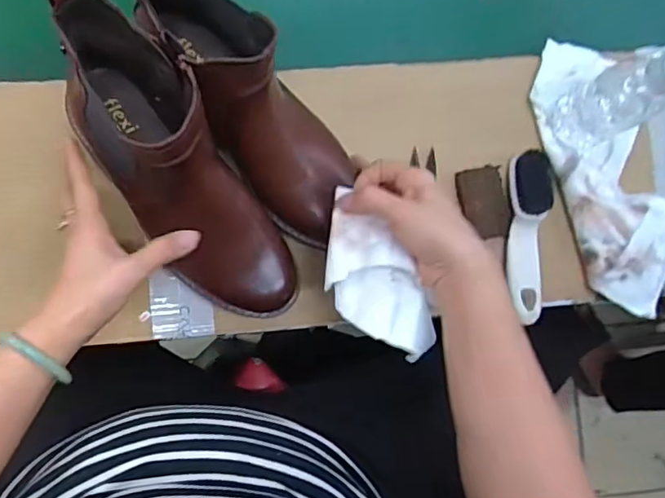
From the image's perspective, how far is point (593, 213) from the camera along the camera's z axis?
22.91 inches

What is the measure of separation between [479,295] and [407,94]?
0.798 feet

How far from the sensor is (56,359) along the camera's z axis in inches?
14.35

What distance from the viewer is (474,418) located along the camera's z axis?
42.7 centimetres

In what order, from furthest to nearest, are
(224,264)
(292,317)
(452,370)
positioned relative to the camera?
(292,317) > (224,264) > (452,370)

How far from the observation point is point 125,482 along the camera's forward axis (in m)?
0.337

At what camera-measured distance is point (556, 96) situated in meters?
0.611

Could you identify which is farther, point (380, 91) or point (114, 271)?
point (380, 91)

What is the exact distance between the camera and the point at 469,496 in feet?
1.381

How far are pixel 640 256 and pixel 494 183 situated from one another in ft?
0.502

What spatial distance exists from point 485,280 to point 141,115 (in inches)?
12.41

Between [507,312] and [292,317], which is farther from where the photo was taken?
[292,317]

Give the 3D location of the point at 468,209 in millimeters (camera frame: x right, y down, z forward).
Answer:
(129, -36, 575)

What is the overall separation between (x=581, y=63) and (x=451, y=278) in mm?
326

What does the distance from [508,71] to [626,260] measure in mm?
215

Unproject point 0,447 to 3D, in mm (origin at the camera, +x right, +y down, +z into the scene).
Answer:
(-215, 128, 338)

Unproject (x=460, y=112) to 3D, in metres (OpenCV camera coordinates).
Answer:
(0.122, -0.132, 0.589)

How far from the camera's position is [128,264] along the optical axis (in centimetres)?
39.0

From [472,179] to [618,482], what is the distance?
1151 millimetres

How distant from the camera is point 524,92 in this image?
60.5cm

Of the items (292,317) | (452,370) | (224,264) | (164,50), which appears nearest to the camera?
(164,50)

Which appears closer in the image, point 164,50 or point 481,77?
point 164,50

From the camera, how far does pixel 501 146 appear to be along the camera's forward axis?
59.2 cm
